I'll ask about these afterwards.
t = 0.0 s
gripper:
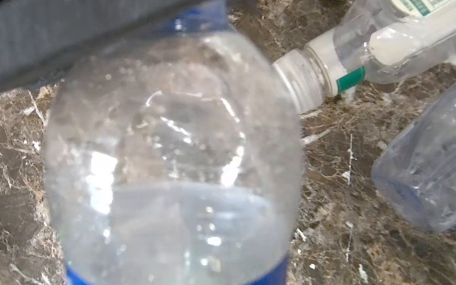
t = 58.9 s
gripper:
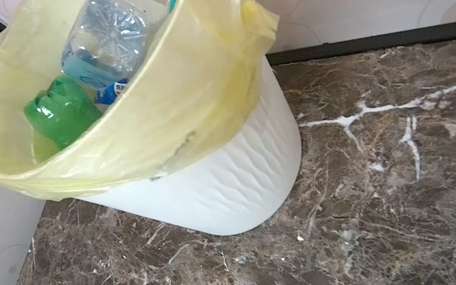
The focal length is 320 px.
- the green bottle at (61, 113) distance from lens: 291 millimetres
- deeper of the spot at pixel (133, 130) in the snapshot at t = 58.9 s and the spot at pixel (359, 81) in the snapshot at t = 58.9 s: the spot at pixel (359, 81) in the snapshot at t = 58.9 s
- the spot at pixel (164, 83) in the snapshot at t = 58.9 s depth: 186 millimetres
